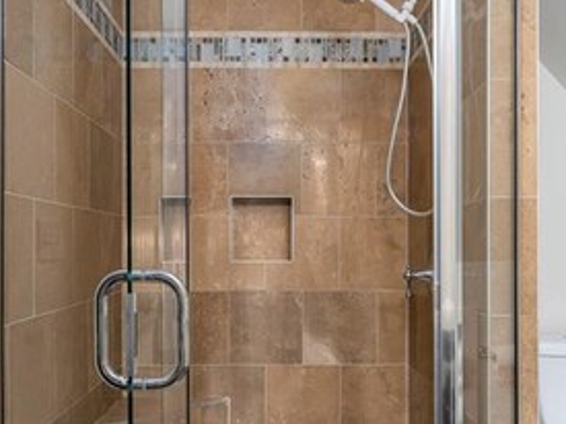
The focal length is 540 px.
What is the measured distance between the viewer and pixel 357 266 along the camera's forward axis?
2262 millimetres

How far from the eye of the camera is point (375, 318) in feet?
7.35

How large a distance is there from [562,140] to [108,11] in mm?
1930

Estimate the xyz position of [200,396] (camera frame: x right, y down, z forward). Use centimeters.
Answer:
(-34, 77, 221)

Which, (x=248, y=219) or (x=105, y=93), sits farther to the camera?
(x=248, y=219)

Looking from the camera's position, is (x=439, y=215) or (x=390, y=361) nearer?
(x=439, y=215)

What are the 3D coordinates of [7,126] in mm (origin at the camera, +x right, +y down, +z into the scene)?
(-550, -166, 1108)

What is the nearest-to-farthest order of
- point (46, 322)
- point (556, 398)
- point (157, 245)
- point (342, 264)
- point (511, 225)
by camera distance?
point (157, 245) → point (46, 322) → point (511, 225) → point (556, 398) → point (342, 264)

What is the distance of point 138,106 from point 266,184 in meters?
1.39

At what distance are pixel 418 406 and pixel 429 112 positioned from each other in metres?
1.08

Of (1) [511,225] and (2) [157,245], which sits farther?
(1) [511,225]

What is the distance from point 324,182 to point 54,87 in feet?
4.15

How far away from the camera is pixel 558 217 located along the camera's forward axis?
228cm

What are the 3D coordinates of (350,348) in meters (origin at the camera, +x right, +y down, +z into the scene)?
(0.29, 0.58, 2.23)

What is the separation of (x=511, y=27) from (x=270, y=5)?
3.67 feet

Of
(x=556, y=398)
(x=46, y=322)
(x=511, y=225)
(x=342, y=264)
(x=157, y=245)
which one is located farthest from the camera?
(x=342, y=264)

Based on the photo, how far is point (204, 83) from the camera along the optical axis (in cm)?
229

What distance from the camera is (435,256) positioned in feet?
4.40

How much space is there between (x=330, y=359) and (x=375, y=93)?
1.12m

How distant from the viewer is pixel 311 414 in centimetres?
221

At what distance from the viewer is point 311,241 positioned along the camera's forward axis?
2.27 meters

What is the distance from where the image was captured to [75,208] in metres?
1.19

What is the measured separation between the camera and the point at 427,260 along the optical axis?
180 centimetres
